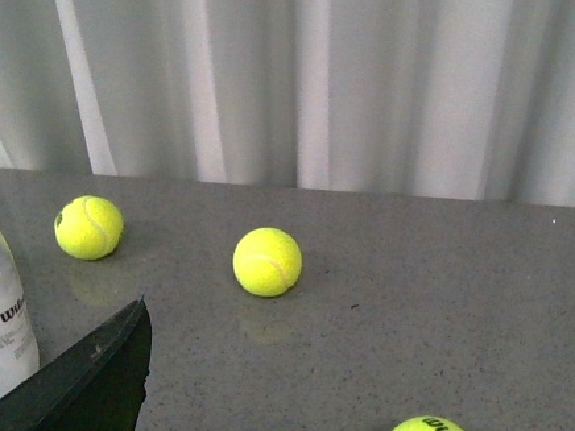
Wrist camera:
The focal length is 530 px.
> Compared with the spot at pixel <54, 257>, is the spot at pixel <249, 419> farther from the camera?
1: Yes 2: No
2
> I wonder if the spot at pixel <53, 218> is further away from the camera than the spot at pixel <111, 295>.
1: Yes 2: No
1
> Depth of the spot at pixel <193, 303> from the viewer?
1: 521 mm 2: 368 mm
1
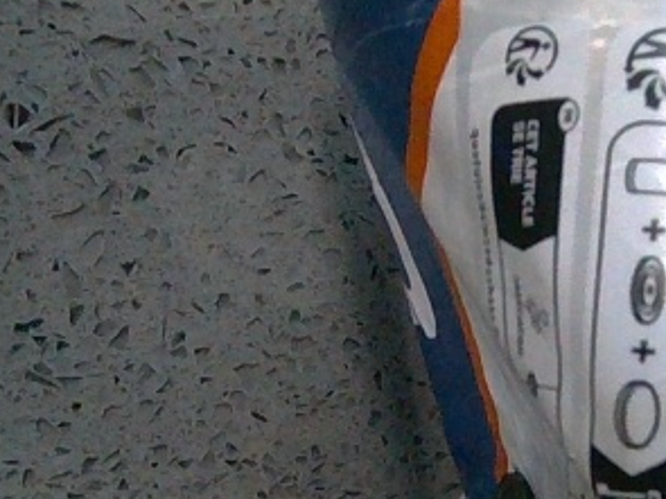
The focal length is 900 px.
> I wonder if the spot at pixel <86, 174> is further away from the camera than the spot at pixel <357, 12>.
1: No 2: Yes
2
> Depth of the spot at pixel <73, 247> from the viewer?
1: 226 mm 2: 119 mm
2
